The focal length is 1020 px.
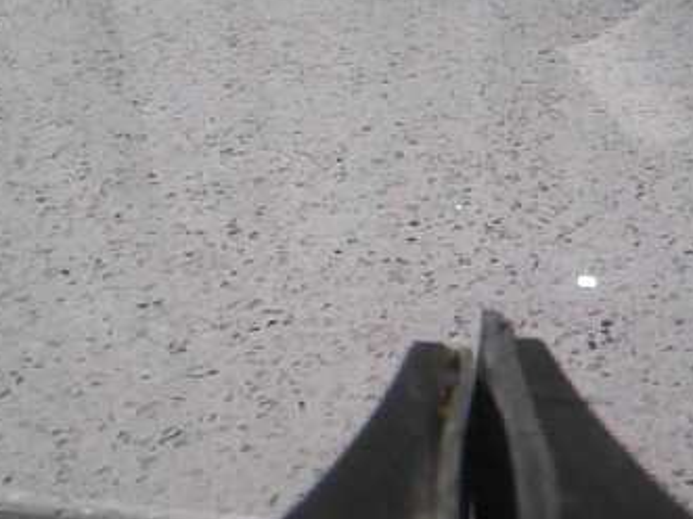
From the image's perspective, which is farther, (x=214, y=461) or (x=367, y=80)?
(x=367, y=80)

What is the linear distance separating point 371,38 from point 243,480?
20.6cm

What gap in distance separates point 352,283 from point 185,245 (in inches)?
1.81

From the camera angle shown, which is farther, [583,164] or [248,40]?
[248,40]

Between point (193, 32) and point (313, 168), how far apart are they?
115 millimetres

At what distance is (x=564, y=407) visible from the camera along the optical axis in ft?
0.327

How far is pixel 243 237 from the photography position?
262mm

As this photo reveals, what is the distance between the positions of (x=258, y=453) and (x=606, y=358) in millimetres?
73

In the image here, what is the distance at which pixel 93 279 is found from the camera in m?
0.252

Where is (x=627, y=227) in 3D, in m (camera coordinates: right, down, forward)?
(0.070, -0.008, 0.252)

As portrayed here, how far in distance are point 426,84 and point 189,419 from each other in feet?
0.516

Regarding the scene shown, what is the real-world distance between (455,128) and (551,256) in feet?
0.231

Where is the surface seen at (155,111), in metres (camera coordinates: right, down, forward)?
(-0.058, -0.046, 0.324)

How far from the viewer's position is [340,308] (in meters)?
0.235

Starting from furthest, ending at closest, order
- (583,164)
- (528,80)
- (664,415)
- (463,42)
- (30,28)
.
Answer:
(30,28), (463,42), (528,80), (583,164), (664,415)

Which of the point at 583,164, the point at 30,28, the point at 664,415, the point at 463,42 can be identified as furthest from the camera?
the point at 30,28

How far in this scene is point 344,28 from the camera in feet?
1.225

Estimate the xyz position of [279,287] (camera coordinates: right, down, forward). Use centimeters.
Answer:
(-1.5, 0.6, 24.3)

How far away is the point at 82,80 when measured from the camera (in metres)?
0.347

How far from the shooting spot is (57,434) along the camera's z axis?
210mm

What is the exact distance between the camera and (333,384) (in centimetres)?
21.4

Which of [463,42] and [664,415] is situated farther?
[463,42]

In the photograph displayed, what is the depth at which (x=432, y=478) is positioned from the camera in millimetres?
87
